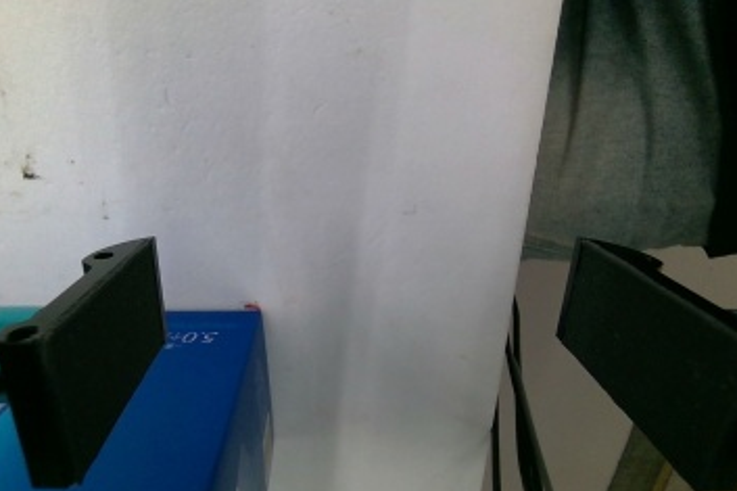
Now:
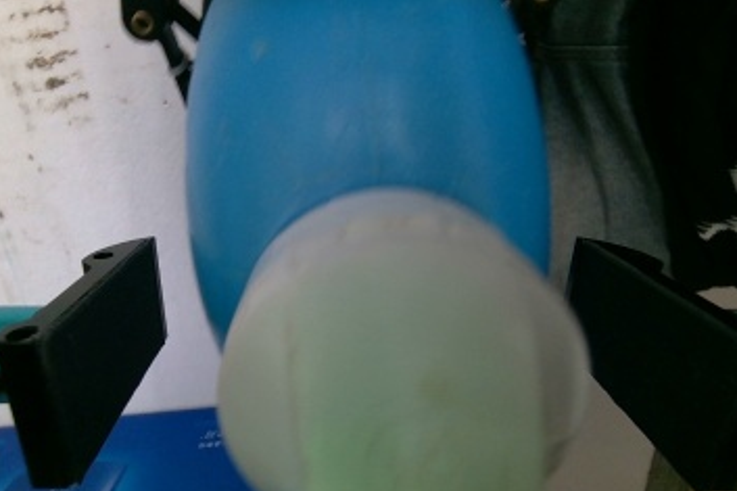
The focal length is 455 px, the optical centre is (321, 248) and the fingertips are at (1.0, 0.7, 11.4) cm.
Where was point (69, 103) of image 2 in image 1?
out of view
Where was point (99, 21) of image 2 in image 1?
out of view
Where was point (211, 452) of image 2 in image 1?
[189, 350]
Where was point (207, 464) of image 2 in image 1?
[181, 367]
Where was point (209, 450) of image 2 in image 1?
[185, 348]
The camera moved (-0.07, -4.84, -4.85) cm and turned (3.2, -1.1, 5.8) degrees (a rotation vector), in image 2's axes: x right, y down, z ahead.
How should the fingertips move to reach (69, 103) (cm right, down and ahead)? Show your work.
Same point in image 1: out of view, so can't triangulate
Depth by eye ≈ 24.7 cm
Right of the camera ≈ -13.8 cm
Down from the camera ≈ -8.0 cm
From the fingertips = (right, down, depth) − fingertips = (-13.8, -8.0, 24.7) − (1.0, 0.7, 11.4) = (-14.8, -8.7, 13.3) cm
Between the fingers? no
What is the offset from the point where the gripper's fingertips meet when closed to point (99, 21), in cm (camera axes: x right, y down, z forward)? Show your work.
Same point in image 1: out of view, so can't triangulate
Depth by eye ≈ 23.5 cm
Right of the camera ≈ -11.6 cm
Down from the camera ≈ -11.9 cm
From the fingertips = (right, down, depth) − fingertips = (-11.6, -11.9, 23.5) − (1.0, 0.7, 11.4) = (-12.6, -12.6, 12.1) cm
Between the fingers? no
